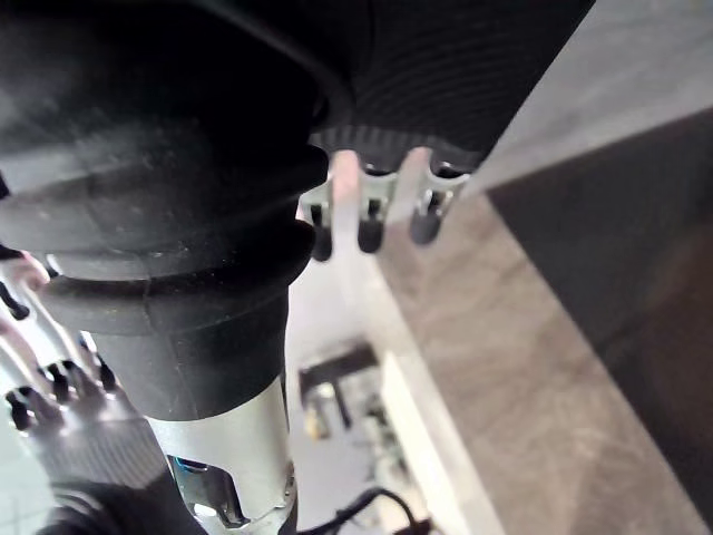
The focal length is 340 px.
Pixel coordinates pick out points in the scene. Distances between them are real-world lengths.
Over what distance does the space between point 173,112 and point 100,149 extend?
1.1cm

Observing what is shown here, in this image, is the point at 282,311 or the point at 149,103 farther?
the point at 282,311

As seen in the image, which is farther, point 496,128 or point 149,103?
point 496,128

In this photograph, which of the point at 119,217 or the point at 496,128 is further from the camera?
the point at 496,128

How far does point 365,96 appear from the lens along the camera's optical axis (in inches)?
2.84

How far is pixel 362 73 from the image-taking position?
66 millimetres

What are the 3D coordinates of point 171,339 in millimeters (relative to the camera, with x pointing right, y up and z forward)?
(-31, -10, 59)

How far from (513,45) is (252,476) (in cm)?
11.5

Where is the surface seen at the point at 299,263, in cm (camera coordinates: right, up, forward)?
(-0.9, 0.3, 6.1)

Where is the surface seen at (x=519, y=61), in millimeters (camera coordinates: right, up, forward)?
(33, 42, 65)

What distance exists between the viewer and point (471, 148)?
86mm

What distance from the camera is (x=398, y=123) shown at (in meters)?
0.080

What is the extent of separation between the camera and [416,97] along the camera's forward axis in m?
0.072

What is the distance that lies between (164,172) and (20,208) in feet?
0.065

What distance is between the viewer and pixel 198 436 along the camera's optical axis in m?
0.079

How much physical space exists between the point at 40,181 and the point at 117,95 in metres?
0.015

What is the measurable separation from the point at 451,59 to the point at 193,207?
56mm

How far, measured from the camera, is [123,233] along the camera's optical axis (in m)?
0.046

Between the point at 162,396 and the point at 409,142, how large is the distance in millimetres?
83

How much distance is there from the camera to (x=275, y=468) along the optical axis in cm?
9.7

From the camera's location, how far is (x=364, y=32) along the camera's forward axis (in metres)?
0.056
